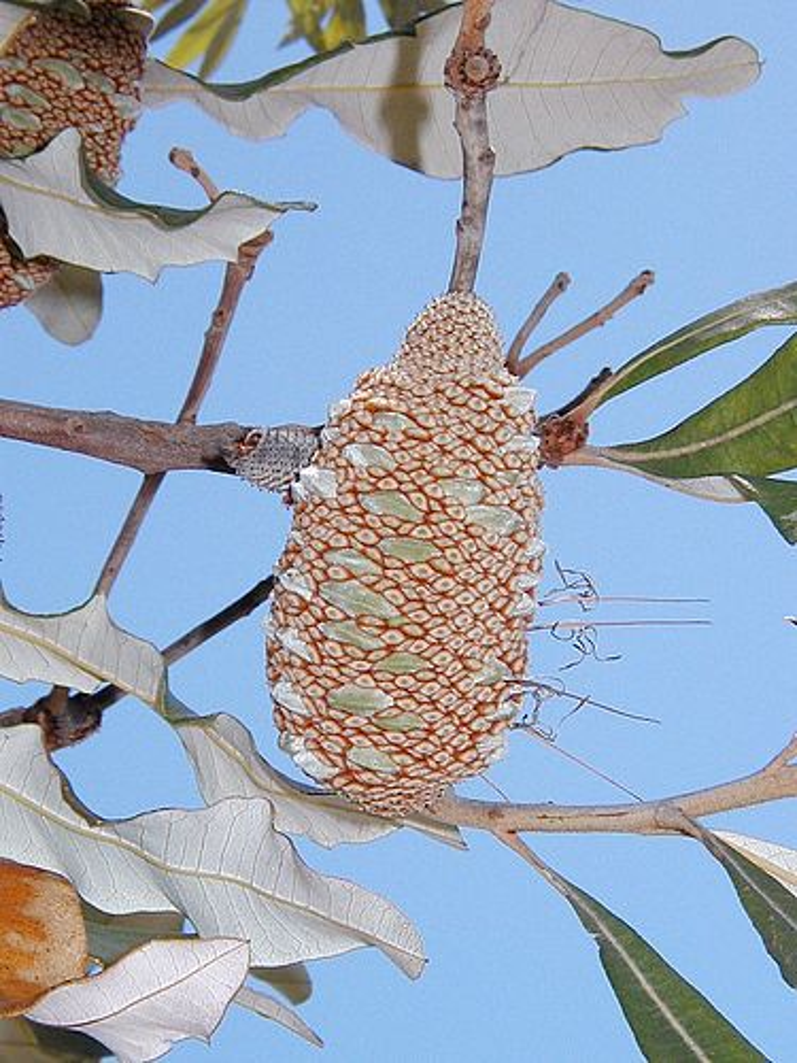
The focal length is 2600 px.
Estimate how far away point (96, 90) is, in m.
0.639
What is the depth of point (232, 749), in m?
0.563
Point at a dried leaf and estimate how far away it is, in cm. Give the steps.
Position in the image: (290, 798)
Opposite edges: (171, 719), (464, 847)
Span in pixels = sqrt((464 - 171)^2 + (847 - 719)^2) = 320 px
Real span: about 7.0 cm
Depth = focal length * real span / span in pixels = 2600 * 7.0 / 320 = 56.9 cm
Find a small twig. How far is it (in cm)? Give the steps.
Position in the image: (190, 402)
Opposite edges: (105, 594), (266, 232)
Span in pixels = sqrt((266 - 105)^2 + (594 - 232)^2) = 396 px
Real span: about 10.0 cm
Depth = focal length * real span / span in pixels = 2600 * 10.0 / 396 = 65.7 cm
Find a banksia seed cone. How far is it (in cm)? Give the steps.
Position in the image: (413, 570)
Opposite edges: (370, 808), (460, 294)
Span in pixels = sqrt((460 - 370)^2 + (808 - 294)^2) = 522 px
Real span: about 10.5 cm
Depth = focal length * real span / span in pixels = 2600 * 10.5 / 522 = 52.3 cm
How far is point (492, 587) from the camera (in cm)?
52.2
